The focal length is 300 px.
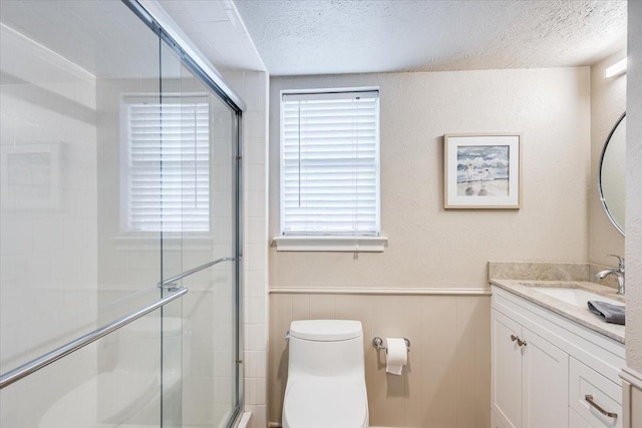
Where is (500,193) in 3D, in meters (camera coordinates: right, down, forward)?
(1.08, -0.12, 1.80)

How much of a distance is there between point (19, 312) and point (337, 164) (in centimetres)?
157

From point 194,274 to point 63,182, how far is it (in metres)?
0.61

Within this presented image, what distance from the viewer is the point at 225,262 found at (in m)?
1.66

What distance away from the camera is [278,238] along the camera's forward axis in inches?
74.3

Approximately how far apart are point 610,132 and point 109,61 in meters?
2.44

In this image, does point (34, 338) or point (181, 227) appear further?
point (181, 227)

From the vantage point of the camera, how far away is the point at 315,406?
1419 millimetres

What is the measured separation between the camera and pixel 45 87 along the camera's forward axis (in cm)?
106

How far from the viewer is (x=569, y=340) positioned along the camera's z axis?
3.94ft

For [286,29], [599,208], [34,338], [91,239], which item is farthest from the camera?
[599,208]

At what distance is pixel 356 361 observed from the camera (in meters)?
1.67

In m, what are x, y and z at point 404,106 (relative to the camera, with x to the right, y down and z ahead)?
(0.52, -0.67, 1.86)

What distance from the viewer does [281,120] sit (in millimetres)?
1915

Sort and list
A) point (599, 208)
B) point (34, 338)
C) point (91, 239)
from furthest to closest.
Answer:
1. point (599, 208)
2. point (91, 239)
3. point (34, 338)

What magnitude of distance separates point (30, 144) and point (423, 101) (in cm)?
186

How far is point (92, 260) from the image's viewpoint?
1156mm

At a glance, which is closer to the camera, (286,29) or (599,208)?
(286,29)

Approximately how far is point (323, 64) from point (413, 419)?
87.2 inches

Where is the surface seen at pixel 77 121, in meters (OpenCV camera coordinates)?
(-0.92, -0.35, 1.13)

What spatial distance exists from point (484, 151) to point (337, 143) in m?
0.89

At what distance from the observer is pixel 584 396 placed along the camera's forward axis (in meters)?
1.12

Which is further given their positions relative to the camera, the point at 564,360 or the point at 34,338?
the point at 564,360
